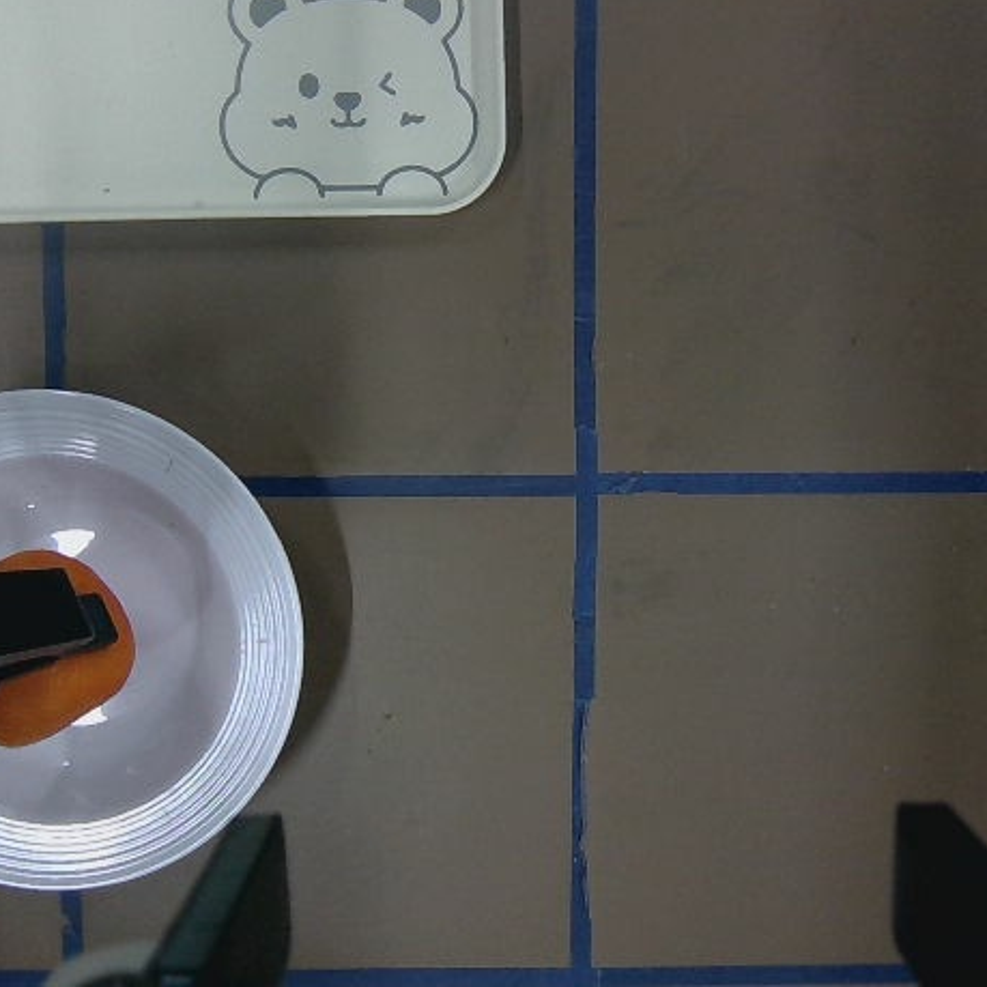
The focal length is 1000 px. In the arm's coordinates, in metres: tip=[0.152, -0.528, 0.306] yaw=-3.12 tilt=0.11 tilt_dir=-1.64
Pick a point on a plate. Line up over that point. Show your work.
Plate: pixel (67, 471)
Where the gripper would land: (532, 591)
Error right in the picture: about -0.207 m
Error up in the picture: about 0.061 m
Picture right, in the arm's axes = (cos(yaw), sin(yaw)) = (cos(-3.12), sin(-3.12)) = (-1.000, -0.022)
Picture up, in the arm's axes = (-sin(yaw), cos(yaw)) = (0.022, -1.000)
Move = error right * picture right + error up * picture up = -0.207 * (-1.000, -0.022) + 0.061 * (0.022, -1.000) = (0.208, -0.056) m
Target = tip + move = (0.152, -0.528) + (0.208, -0.056) = (0.360, -0.584) m
Distance to move = sqrt(0.208^2 + (-0.056)^2) = 0.215 m
Lined up already (within 0.02 m)? 0.215 >= 0.02, so no
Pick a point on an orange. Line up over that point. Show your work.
Orange: pixel (35, 706)
Where the gripper would land: (532, 591)
Error right in the picture: about -0.191 m
Error up in the picture: about -0.027 m
Picture right, in the arm's axes = (cos(yaw), sin(yaw)) = (cos(-3.12), sin(-3.12)) = (-1.000, -0.022)
Picture up, in the arm's axes = (-sin(yaw), cos(yaw)) = (0.022, -1.000)
Move = error right * picture right + error up * picture up = -0.191 * (-1.000, -0.022) + (-0.027) * (0.022, -1.000) = (0.190, 0.031) m
Target = tip + move = (0.152, -0.528) + (0.190, 0.031) = (0.342, -0.497) m
Distance to move = sqrt(0.190^2 + 0.031^2) = 0.193 m
Lined up already (within 0.02 m)? 0.193 >= 0.02, so no
